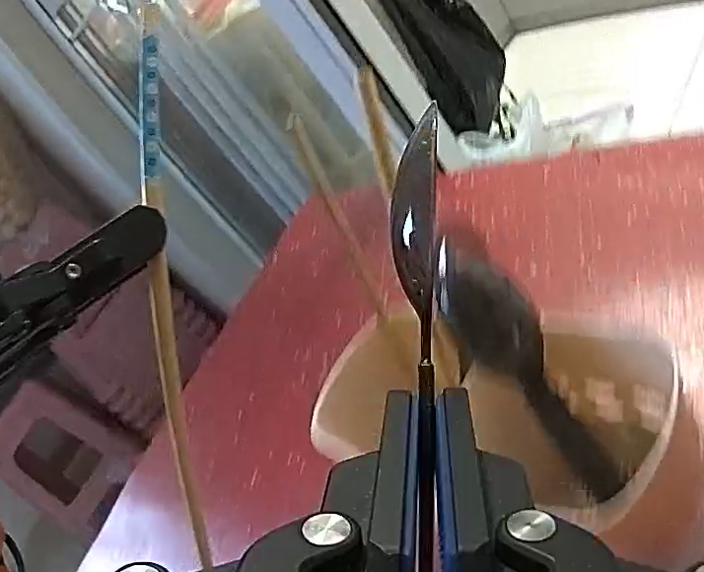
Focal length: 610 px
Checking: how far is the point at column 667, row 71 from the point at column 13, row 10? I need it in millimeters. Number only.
1603

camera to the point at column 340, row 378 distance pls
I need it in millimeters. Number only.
282

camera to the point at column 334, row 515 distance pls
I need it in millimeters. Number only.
85

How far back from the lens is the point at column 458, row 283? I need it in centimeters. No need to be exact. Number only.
24

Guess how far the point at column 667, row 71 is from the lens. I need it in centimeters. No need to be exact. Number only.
143

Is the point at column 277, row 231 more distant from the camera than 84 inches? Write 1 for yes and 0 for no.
0

